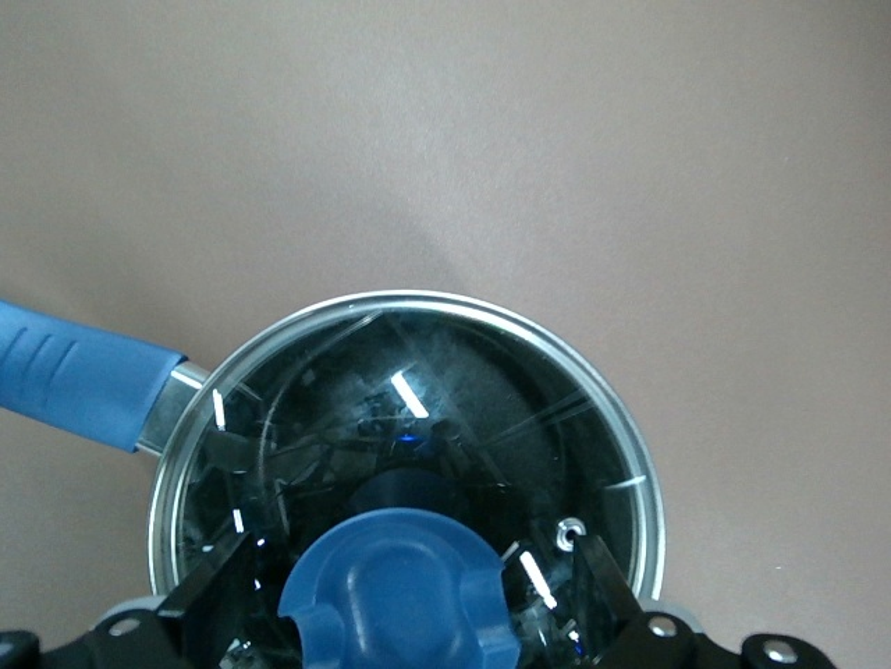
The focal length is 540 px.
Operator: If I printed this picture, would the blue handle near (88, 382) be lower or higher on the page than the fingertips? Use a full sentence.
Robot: In the picture, the blue handle near (88, 382) appears higher than the fingertips.
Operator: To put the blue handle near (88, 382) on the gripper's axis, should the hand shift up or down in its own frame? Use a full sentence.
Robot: For pointing at the blue handle near (88, 382), the required vertical shift in the gripper's own frame is up.
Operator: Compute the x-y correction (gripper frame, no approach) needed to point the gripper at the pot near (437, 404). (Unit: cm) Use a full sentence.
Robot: To center the pot near (437, 404) on the tool axis, the gripper moves 0.6 centimetres to the right and 3.4 centimetres up.
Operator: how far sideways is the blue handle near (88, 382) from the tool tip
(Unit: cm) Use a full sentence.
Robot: The side offset from the fingertips to the blue handle near (88, 382) works out to 10.9 centimetres to the left.
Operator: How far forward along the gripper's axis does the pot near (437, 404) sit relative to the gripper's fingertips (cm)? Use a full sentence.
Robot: Only counting the approach direction, the pot near (437, 404) is forward of the fingertip plane by 4.4 centimetres.
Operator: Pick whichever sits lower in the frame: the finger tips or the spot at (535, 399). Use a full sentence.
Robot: In the frame, the finger tips appear lower than the spot at (535, 399).
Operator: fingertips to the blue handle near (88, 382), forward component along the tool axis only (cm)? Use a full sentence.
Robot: Along the tool axis, the blue handle near (88, 382) sits beyond the tool tip by 1.6 centimetres.
